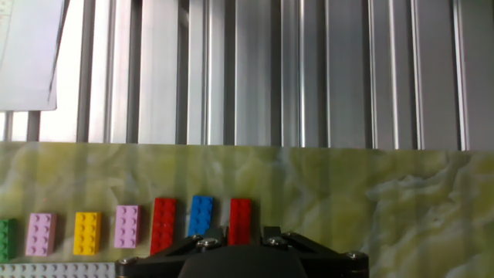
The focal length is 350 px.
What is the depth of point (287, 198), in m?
0.287
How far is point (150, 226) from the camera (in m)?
0.281
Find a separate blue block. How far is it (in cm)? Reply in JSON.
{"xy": [201, 211], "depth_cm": 27.4}
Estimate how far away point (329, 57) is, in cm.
30.3
